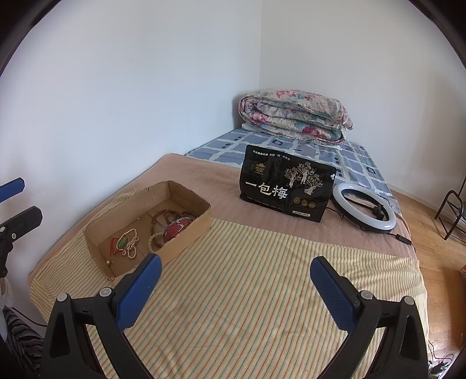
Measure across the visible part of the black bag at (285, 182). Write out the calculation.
True size ~ 14.5 cm
Endpoints: (277, 210), (293, 155)
Size in the image = sqrt((293 - 277)**2 + (210 - 155)**2) = 57 px
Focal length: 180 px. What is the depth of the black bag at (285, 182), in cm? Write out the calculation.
Depth = focal length * true size / size in the image = 180 * 14.5 / 57 = 45.8 cm
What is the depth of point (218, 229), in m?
0.404
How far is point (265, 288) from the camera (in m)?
0.287
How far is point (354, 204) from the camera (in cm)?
48.6
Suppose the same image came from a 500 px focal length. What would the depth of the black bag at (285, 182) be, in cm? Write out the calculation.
Depth = focal length * true size / size in the image = 500 * 14.5 / 57 = 127.2 cm
